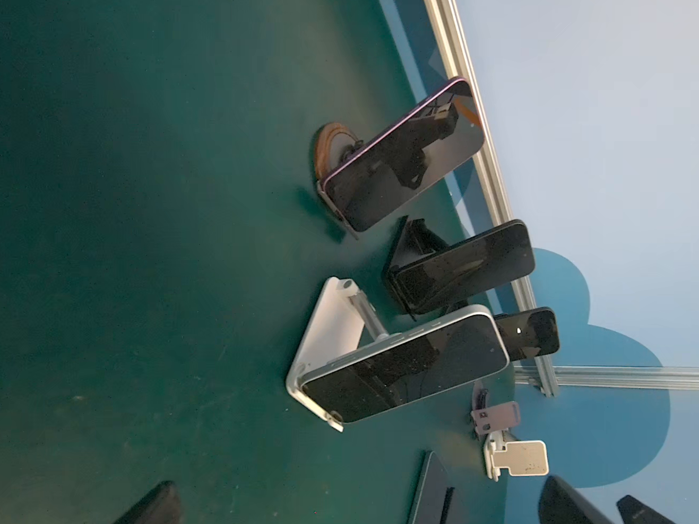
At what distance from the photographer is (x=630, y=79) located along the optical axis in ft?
1.469

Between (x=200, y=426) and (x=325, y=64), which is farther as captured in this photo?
(x=325, y=64)

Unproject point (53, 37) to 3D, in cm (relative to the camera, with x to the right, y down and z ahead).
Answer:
(-14.3, -10.2, 18.3)

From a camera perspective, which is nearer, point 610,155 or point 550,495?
point 550,495

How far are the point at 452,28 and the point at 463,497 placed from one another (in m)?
0.602

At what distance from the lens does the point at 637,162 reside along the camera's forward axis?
1.660 feet

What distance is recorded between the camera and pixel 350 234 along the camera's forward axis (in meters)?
0.362

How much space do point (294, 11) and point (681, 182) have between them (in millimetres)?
566

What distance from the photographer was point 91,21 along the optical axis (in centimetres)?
19.7

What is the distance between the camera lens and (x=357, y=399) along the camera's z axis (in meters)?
0.273

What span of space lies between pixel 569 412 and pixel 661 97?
0.645m

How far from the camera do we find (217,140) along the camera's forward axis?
249 millimetres

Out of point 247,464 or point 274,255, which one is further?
point 274,255

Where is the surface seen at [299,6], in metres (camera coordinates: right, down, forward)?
(-0.046, -0.219, 0.337)

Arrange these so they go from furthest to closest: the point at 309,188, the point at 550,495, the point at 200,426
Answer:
the point at 309,188 > the point at 200,426 > the point at 550,495

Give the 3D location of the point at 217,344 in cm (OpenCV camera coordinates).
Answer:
(-8.5, 5.0, 23.1)

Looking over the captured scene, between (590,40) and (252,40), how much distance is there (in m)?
0.411

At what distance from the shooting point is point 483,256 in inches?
14.57

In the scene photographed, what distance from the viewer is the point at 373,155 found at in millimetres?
300

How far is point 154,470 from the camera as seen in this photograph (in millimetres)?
193

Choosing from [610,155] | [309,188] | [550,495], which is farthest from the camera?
[610,155]

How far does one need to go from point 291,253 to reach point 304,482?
0.554 feet

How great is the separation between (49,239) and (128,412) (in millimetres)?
88
